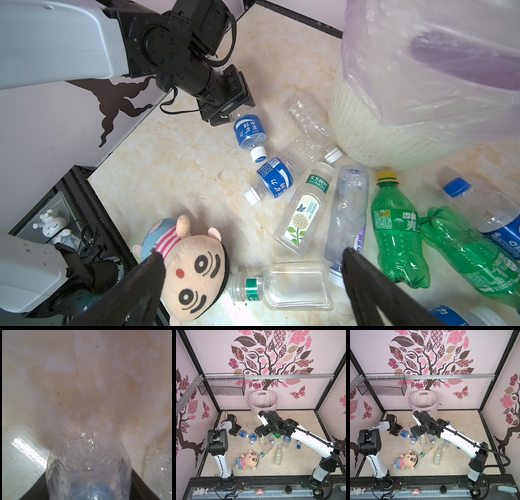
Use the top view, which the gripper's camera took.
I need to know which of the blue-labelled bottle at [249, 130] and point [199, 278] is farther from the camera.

The blue-labelled bottle at [249, 130]

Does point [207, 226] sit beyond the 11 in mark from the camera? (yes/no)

Yes

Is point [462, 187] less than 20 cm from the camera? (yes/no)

No

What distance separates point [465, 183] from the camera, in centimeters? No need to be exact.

~30 cm

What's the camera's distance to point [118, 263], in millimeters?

~384 mm

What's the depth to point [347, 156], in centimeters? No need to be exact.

~38 cm

